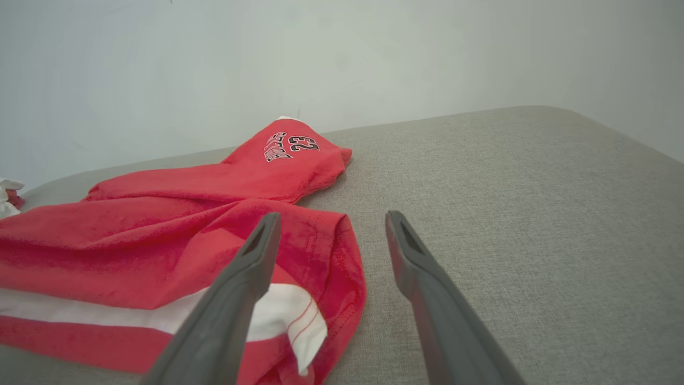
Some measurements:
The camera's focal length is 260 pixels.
From the camera, how far is the shorts located at (161, 230)? No need to be exact.
20cm
If you measured from the camera, would pixel (78, 103) or pixel (344, 15) be closer?
Pixel (344, 15)
How far is pixel (386, 24) from me, looking through this camera? No need to be exact.
50cm
